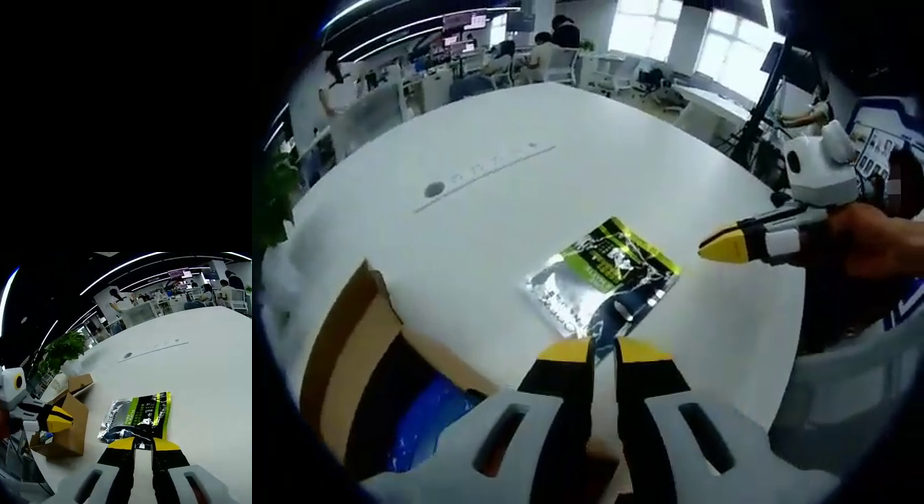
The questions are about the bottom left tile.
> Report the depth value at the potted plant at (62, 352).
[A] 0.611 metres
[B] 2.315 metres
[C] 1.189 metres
[A]
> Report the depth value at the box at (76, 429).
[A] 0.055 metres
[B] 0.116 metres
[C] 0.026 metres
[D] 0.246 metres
[D]
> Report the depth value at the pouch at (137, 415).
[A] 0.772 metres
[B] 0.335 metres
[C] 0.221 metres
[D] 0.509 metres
[C]
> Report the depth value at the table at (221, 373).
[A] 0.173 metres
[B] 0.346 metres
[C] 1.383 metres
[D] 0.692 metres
[A]
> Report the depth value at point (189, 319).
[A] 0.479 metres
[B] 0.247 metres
[A]
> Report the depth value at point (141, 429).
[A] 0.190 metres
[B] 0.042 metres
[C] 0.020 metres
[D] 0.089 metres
[A]
